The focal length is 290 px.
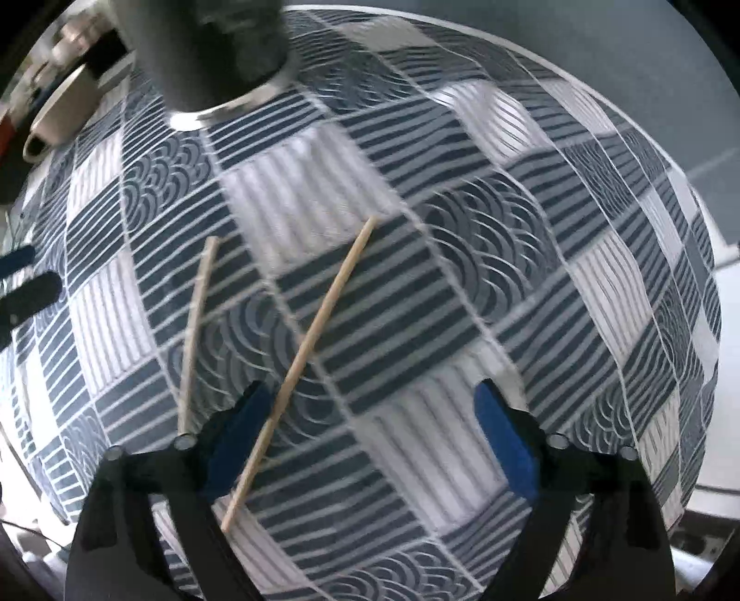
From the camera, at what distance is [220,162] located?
5.42 inches

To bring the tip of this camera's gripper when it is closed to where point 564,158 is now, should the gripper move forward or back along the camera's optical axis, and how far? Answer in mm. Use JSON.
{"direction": "forward", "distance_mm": 21}

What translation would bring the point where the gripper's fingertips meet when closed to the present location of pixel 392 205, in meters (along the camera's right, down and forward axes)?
(0.011, -0.087, 0.007)

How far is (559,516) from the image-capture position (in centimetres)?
4.2

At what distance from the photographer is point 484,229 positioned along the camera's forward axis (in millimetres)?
137

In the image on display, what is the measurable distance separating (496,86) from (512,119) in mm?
42

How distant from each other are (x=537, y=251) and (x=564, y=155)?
3.82 inches

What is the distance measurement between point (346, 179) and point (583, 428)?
197 millimetres

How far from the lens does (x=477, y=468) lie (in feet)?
0.386

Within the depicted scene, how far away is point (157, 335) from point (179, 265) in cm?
4.0

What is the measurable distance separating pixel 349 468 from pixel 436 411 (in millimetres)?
48

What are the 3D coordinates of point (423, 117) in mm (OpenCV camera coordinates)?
(34, -119, 147)

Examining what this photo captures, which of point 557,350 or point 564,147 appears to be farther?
point 564,147

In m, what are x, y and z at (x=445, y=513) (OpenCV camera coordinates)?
(0.039, 0.104, 0.113)

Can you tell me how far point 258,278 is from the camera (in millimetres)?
127

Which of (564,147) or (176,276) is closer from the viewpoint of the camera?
(176,276)

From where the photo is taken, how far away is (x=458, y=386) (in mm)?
124

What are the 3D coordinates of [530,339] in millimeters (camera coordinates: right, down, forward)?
(83, 16, 129)

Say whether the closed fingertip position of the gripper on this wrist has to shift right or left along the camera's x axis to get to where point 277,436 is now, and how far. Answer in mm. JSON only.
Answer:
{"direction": "left", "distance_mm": 43}

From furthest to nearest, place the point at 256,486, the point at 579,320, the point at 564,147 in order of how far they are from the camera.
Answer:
the point at 564,147
the point at 579,320
the point at 256,486

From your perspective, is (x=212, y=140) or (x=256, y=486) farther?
(x=212, y=140)

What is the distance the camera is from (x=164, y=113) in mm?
145

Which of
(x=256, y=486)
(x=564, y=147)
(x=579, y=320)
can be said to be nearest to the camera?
(x=256, y=486)

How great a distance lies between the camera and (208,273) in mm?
127

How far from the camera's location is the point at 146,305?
0.123m

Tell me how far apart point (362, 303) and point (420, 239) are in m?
0.042

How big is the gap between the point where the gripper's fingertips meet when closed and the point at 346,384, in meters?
0.013
